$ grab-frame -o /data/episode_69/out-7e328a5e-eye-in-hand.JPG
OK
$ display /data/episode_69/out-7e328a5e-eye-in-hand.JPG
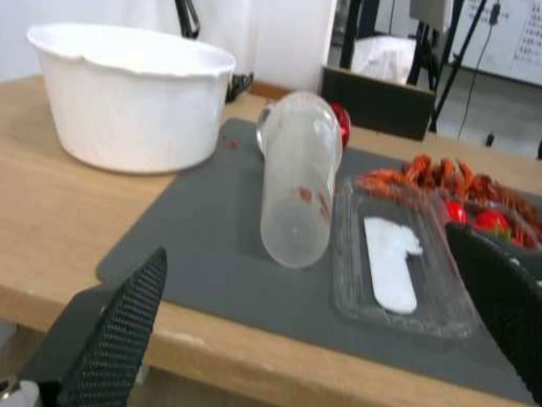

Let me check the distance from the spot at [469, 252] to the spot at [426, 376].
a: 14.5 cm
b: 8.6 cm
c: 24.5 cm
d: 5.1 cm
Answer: a: 14.5 cm
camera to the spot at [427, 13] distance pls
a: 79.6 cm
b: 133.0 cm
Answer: b: 133.0 cm
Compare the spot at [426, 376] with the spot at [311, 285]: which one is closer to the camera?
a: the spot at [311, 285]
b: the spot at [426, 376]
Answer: b: the spot at [426, 376]
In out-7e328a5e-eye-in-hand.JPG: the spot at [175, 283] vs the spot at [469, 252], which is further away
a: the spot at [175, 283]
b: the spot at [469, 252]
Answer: a: the spot at [175, 283]
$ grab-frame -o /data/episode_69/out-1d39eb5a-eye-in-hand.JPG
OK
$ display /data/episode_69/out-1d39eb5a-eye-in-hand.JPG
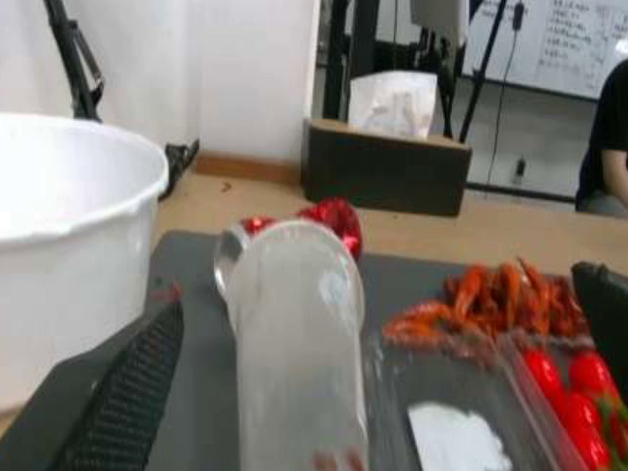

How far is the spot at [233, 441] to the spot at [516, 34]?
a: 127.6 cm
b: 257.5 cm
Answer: b: 257.5 cm
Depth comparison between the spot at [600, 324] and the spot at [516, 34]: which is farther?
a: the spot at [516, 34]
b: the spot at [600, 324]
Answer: a: the spot at [516, 34]
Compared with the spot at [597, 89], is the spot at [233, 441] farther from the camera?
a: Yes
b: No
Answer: b: No
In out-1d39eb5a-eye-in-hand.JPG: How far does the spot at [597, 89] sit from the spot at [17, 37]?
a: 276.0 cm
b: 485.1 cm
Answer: a: 276.0 cm
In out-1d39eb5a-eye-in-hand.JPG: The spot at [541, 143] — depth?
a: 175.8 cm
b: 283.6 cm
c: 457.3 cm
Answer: b: 283.6 cm
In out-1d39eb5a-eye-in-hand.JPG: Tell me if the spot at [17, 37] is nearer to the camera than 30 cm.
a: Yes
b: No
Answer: b: No
